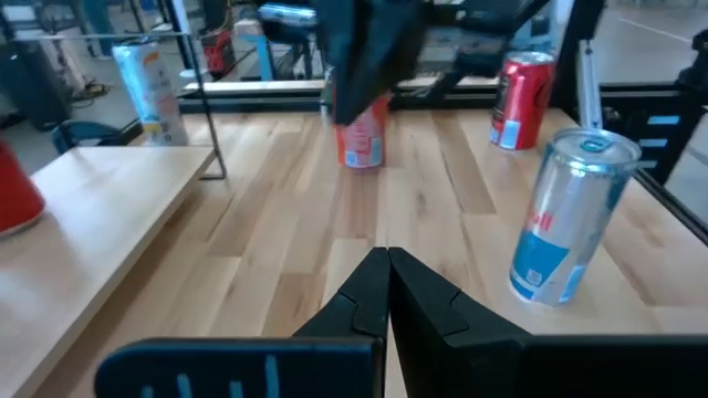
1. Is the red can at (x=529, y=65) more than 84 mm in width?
No.
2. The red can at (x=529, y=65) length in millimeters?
That's around 124 mm.
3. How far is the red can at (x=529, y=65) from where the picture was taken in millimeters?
Its depth is about 439 mm.
